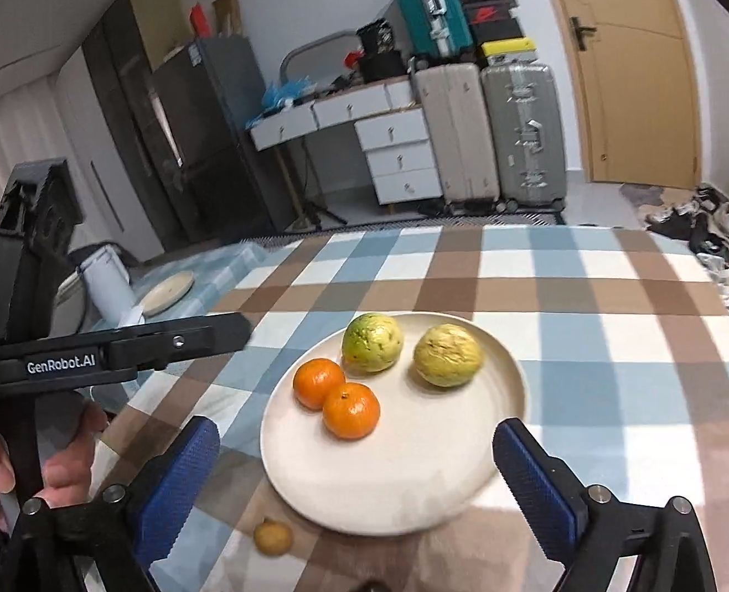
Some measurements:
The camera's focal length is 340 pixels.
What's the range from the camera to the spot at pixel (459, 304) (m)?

0.365 m

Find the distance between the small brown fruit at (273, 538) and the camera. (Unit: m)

0.174 m

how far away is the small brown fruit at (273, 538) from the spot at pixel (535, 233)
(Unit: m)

0.491 m

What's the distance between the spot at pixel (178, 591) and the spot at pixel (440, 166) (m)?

1.905 m

